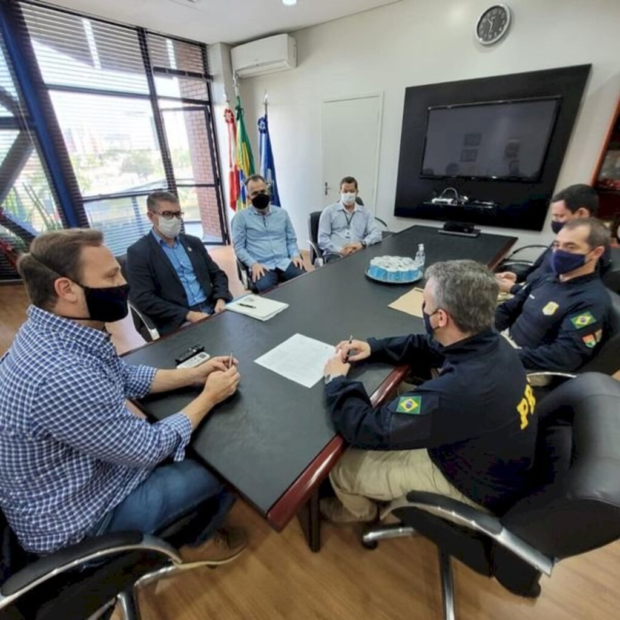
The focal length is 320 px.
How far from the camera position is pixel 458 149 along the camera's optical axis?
337 cm

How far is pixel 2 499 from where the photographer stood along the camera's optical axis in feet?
2.50

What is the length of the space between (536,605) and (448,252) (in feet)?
6.50

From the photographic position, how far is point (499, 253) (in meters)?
2.42

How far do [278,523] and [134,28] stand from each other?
516 centimetres

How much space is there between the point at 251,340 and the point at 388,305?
27.6 inches

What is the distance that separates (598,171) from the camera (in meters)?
2.71

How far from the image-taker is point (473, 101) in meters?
3.16

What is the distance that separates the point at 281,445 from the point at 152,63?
5015 millimetres

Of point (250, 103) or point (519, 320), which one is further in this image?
point (250, 103)

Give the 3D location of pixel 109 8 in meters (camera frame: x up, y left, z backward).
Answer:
(3.00, 2.00, -3.19)

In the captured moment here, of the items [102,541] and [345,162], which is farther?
[345,162]

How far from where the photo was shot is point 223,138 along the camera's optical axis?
4852 mm

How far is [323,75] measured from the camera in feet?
13.0

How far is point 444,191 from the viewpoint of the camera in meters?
3.59

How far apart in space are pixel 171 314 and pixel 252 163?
144 inches

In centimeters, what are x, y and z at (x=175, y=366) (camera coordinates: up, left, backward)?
(-21, 50, -119)

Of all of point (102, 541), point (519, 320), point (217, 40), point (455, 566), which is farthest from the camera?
point (217, 40)

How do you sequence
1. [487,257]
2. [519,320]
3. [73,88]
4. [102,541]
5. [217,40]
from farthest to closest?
[217,40] → [73,88] → [487,257] → [519,320] → [102,541]

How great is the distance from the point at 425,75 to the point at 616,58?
1.54 m

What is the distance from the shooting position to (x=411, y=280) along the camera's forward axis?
185 cm

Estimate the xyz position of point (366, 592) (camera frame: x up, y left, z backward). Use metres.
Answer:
(-1.02, -0.21, -1.16)
